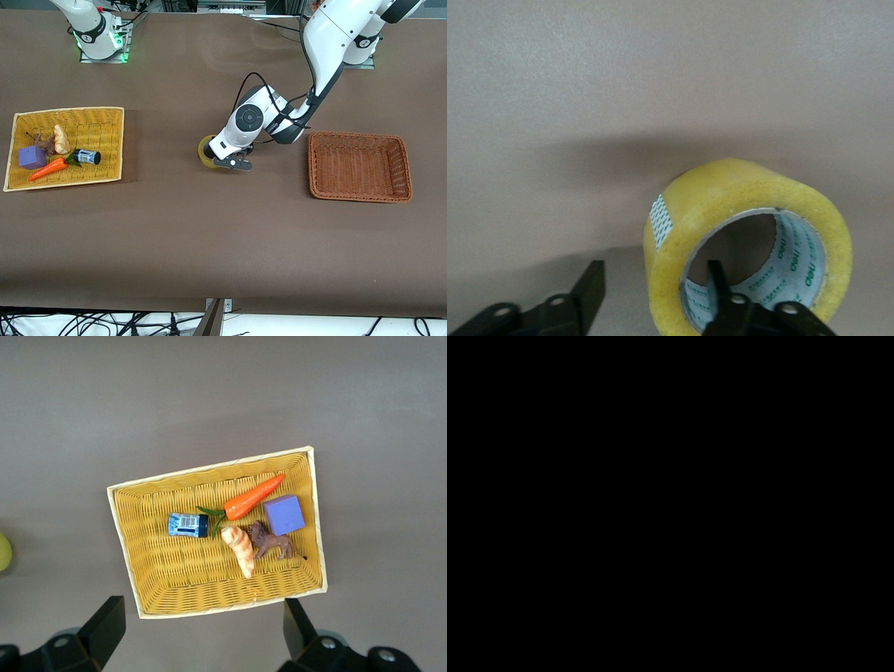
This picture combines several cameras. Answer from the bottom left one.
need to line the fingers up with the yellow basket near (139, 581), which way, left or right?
left
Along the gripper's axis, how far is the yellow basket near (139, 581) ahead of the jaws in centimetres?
about 38.0 cm
